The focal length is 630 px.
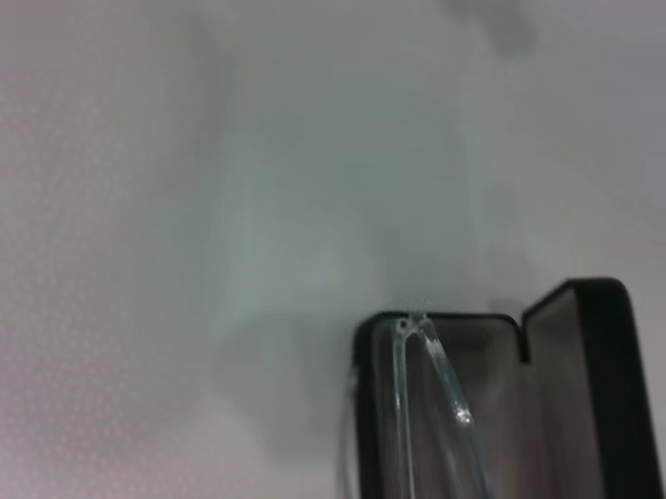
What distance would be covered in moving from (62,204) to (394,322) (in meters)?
0.115

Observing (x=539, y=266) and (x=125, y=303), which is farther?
(x=539, y=266)

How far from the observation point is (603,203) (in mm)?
289

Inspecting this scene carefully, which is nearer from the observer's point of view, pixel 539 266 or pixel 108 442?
pixel 108 442

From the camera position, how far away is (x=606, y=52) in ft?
1.038

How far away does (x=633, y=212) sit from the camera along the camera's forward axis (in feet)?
0.968

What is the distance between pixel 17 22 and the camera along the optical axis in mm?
206

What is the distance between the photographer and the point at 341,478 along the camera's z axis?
208 mm

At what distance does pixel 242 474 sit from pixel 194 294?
5.8 cm

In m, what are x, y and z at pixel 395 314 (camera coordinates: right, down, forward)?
(0.020, 0.023, 0.228)

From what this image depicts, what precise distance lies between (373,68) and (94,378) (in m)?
0.158

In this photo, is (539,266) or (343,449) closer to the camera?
(343,449)

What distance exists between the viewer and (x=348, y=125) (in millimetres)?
245

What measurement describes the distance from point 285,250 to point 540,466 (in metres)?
0.113

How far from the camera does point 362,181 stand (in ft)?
0.791

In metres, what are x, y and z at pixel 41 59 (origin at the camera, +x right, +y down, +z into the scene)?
(-0.096, -0.062, 0.205)

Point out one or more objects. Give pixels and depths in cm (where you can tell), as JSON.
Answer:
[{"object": "case", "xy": [495, 416], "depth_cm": 22.6}, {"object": "lid", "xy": [595, 343], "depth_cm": 17.0}, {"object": "clear glasses", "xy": [431, 360]}]

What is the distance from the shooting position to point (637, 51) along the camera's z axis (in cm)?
32.6
